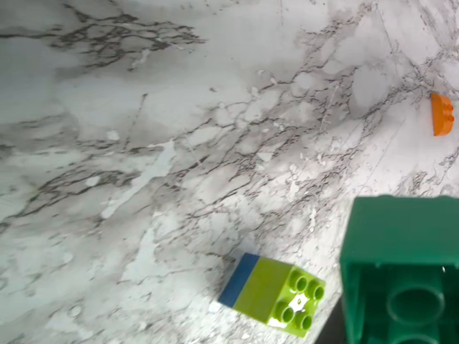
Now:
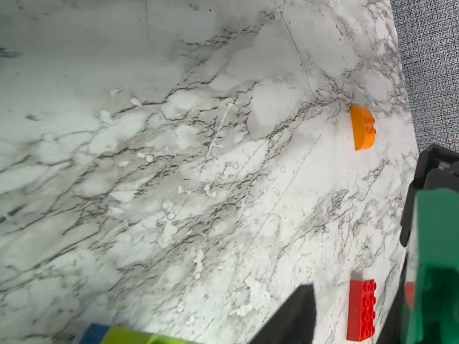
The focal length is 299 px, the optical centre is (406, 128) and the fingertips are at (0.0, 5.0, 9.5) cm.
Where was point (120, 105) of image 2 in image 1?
[264, 83]
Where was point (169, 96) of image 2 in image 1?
[295, 77]
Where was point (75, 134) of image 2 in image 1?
[237, 104]
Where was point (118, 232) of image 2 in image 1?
[261, 185]
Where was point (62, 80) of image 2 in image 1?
[230, 61]
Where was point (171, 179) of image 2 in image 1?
[295, 146]
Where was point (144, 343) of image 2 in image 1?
[288, 271]
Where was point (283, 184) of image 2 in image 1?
[374, 161]
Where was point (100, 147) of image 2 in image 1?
[251, 115]
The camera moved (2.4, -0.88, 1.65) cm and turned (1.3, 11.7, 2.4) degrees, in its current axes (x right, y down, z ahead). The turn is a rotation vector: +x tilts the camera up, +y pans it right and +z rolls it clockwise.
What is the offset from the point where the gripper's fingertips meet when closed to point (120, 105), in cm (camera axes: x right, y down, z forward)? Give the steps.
In image 1: (264, 83)
Lens distortion: small
With the camera's turn undone = (264, 83) rotated by (-1.3, -11.7, -2.4) degrees = (179, 93)
Parallax in x = 179 − 120 = 59 px
Pixels from centre = 179 − 406 = -227 px
Depth = (focal length × move right − pixels from centre × move ahead) ÷ parallax = (299 × 2.4 − (-227) × 1.65) ÷ 59 = (717.6 − (-374.55)) ÷ 59 = 1092.15 ÷ 59 = 18.5 cm
Right of the camera = (x − centre x) × depth ÷ focal length = (120 − 406) × 18.5 ÷ 299 = -17.7 cm
Down from the camera = (y − centre y) × depth ÷ focal length = (105 − 128) × 18.5 ÷ 299 = -1.4 cm
Offset = (right, down, depth) − fingertips = (-17.7, -1.4, 18.5) − (0.0, 5.0, 9.5) = (-17.7, -6.4, 9.0) cm
Between the fingers? no
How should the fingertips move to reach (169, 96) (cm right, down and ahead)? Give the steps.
In image 1: (295, 77)
Lens distortion: small
With the camera's turn undone = (295, 77) rotated by (-1.3, -11.7, -2.4) degrees = (217, 85)
Parallax in x = 217 − 169 = 48 px
Pixels from centre = 217 − 406 = -189 px
Depth = (focal length × move right − pixels from centre × move ahead) ÷ parallax = (299 × 2.4 − (-189) × 1.65) ÷ 48 = (717.6 − (-311.85)) ÷ 48 = 1029.45 ÷ 48 = 21.4 cm
Right of the camera = (x − centre x) × depth ÷ focal length = (169 − 406) × 21.4 ÷ 299 = -17.0 cm
Down from the camera = (y − centre y) × depth ÷ focal length = (96 − 128) × 21.4 ÷ 299 = -2.3 cm
Offset = (right, down, depth) − fingertips = (-17.0, -2.3, 21.4) − (0.0, 5.0, 9.5) = (-17.0, -7.3, 11.9) cm
Between the fingers? no
